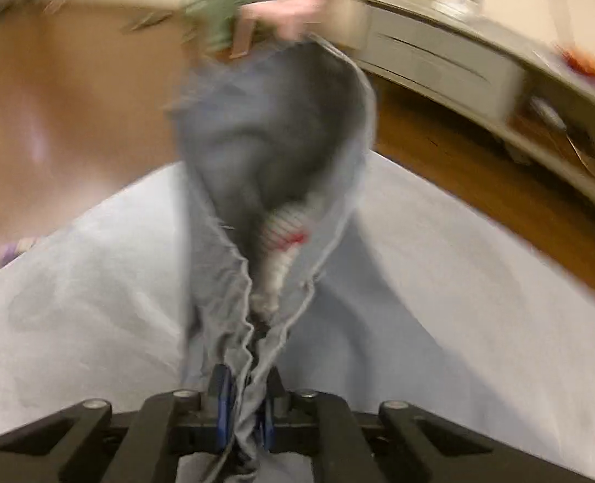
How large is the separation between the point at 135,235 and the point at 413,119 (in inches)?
56.69

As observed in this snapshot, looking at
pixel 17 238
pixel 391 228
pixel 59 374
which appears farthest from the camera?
pixel 17 238

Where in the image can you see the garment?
(275, 129)

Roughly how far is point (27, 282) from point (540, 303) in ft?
1.701

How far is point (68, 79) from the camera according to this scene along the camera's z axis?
1.762 meters

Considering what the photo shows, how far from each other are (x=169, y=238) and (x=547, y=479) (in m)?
0.385

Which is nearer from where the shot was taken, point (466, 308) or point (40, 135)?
point (466, 308)

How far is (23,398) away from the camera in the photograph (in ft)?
0.873

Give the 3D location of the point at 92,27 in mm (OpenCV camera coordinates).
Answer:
(-1370, -1574, 2384)

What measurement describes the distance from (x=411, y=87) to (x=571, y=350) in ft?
4.404

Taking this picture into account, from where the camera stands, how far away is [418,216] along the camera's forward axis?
17.88 inches

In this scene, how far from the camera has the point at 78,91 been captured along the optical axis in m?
1.655

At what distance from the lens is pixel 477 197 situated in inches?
50.61

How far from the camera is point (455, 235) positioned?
0.435 metres

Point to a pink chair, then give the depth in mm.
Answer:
[297,3], 1794 mm

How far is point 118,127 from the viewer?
1417 millimetres

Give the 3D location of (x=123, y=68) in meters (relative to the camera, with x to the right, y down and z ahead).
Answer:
(-0.839, -0.898, 1.819)

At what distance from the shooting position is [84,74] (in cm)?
179.1

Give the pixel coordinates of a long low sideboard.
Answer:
(434, 58)

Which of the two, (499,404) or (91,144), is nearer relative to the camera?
(499,404)
